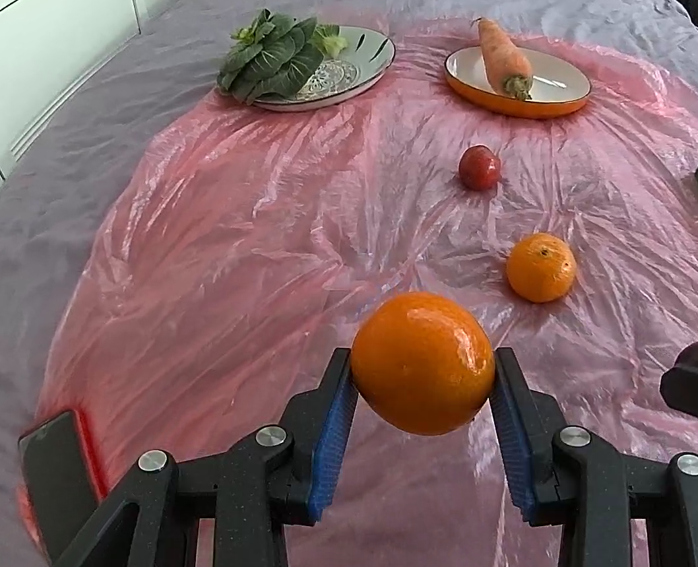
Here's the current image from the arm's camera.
camera-to-red fruit near (478, 166) distance (m) = 0.281
distance camera to the orange-rimmed plate near (556, 83) (m) = 0.382
the carrot near (503, 57) depth from viewpoint (m) = 0.350
